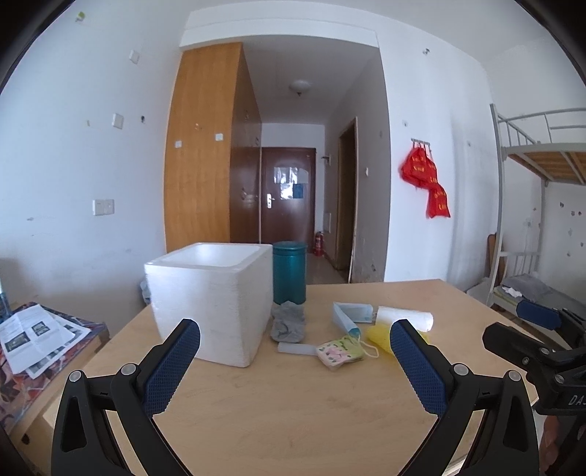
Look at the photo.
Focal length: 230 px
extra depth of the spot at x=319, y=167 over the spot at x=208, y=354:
12.3ft
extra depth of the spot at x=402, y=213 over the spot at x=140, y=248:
1.2ft
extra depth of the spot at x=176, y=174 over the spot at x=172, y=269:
4.3ft
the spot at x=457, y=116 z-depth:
4.9ft
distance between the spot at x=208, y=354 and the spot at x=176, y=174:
5.7ft
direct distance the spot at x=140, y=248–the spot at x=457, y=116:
10.0ft
